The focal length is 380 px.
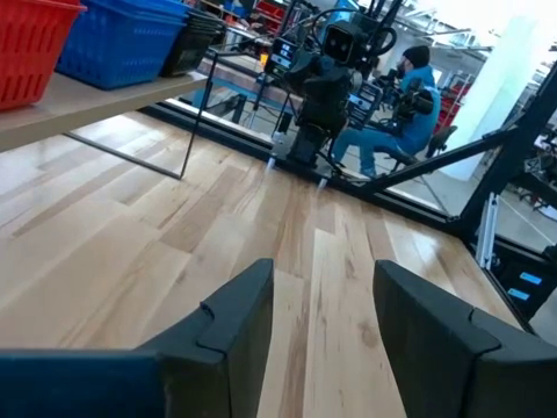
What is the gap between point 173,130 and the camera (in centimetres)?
72.1

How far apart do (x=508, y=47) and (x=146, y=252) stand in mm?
4311

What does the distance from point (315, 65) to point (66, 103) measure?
1.427ft

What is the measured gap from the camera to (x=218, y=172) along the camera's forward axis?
62.4 centimetres

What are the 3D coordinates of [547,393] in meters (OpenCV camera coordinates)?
(0.033, 0.022, 0.043)

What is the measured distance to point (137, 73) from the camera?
31.8 centimetres

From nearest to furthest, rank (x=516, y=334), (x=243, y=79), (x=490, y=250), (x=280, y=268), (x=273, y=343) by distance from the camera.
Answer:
1. (x=516, y=334)
2. (x=273, y=343)
3. (x=280, y=268)
4. (x=490, y=250)
5. (x=243, y=79)

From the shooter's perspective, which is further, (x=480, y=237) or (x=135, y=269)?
(x=480, y=237)

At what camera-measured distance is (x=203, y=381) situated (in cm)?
4.6

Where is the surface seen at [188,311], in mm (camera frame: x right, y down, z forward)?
(-77, 89, 327)

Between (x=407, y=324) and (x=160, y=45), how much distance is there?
0.323m

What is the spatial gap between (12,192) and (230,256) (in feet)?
0.745

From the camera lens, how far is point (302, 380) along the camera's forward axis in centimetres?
30.3

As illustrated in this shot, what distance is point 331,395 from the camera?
298mm

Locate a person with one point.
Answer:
(416, 86)

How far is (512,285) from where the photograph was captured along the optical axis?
2.522 feet

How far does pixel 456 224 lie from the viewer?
0.779 metres

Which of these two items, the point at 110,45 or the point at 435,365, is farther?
the point at 110,45
